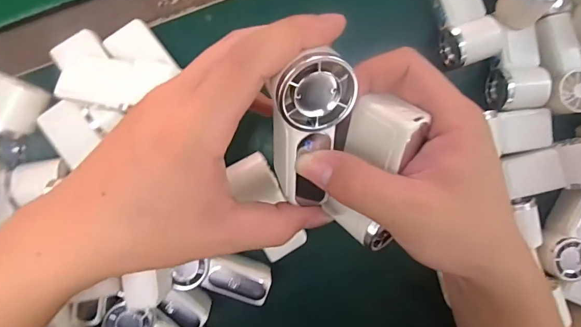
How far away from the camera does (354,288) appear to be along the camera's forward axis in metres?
0.424

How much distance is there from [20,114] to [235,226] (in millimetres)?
248

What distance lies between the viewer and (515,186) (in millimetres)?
363

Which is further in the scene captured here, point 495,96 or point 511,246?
point 495,96

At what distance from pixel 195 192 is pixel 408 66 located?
126 millimetres

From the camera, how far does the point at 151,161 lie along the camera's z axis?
0.186 meters

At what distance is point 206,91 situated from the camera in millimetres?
180

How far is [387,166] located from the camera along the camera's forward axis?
214mm

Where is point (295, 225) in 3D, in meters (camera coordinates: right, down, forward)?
(0.003, 0.034, 0.226)

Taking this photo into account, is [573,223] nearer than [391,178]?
No

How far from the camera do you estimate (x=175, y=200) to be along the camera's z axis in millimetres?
191

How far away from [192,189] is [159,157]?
0.021 meters

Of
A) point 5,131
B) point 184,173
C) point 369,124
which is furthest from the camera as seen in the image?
point 5,131

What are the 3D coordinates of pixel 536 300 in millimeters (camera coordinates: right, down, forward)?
(142, 78, 229)

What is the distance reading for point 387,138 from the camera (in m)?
0.207

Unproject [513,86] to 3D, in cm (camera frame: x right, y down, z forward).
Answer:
(20.0, -6.9, 34.3)

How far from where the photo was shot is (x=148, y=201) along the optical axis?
0.622 ft

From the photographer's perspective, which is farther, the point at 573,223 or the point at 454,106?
the point at 573,223

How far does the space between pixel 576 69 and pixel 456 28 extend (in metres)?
0.112

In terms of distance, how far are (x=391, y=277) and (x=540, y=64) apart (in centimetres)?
24.9

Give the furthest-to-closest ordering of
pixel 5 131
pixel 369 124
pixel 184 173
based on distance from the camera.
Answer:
1. pixel 5 131
2. pixel 369 124
3. pixel 184 173

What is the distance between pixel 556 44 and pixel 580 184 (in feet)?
0.427

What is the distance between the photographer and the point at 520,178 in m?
0.362
